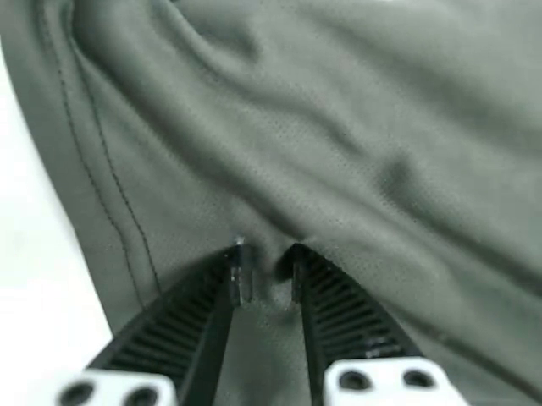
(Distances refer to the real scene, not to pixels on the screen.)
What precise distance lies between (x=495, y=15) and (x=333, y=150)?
61 millimetres

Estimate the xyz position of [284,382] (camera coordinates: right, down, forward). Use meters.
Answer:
(0.005, 0.065, 0.139)

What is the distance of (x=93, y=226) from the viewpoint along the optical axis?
0.408 ft

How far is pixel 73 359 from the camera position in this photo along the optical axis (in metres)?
0.14

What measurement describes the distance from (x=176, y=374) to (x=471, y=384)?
0.12m

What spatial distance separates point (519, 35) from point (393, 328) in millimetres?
96

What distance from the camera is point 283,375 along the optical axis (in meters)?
0.14

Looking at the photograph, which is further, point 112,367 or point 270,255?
point 270,255

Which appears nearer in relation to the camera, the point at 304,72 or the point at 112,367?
the point at 112,367

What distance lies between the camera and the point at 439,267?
0.430 ft

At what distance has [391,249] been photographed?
126 millimetres

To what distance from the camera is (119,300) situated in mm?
131

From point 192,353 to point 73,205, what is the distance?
0.07m

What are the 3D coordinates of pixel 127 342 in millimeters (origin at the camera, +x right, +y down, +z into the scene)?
(-31, 30, 83)

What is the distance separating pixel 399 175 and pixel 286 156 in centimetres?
3.7

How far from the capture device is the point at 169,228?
12.5 cm

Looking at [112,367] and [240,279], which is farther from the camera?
[240,279]

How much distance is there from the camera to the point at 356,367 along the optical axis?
0.239 ft

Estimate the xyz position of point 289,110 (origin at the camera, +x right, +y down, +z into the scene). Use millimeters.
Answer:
(6, -29, 120)

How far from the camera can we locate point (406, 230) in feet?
0.42

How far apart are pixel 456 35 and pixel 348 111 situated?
0.04 meters
